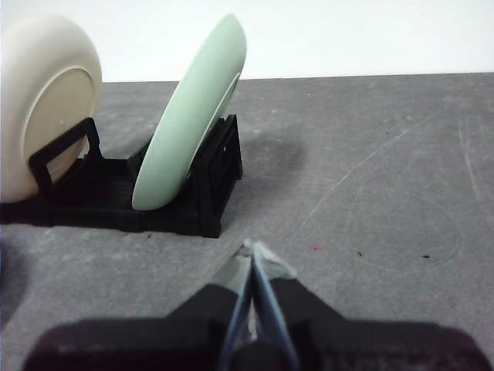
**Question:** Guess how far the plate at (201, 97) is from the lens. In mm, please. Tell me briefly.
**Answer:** The range from the camera to the plate at (201, 97) is 251 millimeters.

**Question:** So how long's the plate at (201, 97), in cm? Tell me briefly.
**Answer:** The actual length of the plate at (201, 97) is close to 18 centimeters.

